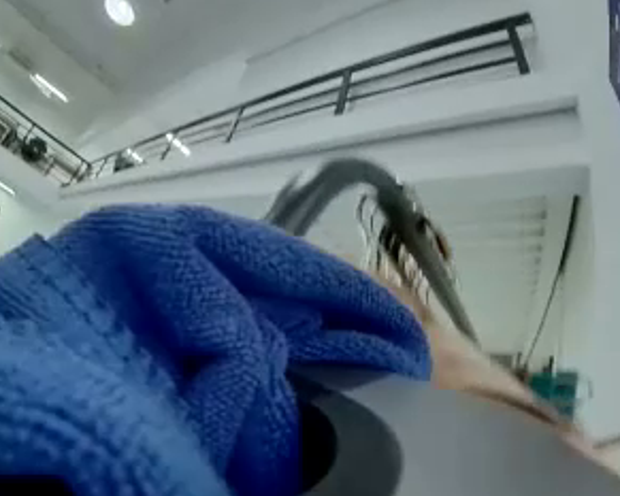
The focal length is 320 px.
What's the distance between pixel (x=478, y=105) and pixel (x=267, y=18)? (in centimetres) 338.0 cm
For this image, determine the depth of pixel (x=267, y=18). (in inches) 139.2 in
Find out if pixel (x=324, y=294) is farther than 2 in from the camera yes
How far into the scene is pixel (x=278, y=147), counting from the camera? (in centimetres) 214.0 cm
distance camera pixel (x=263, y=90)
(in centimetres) 325.0 cm
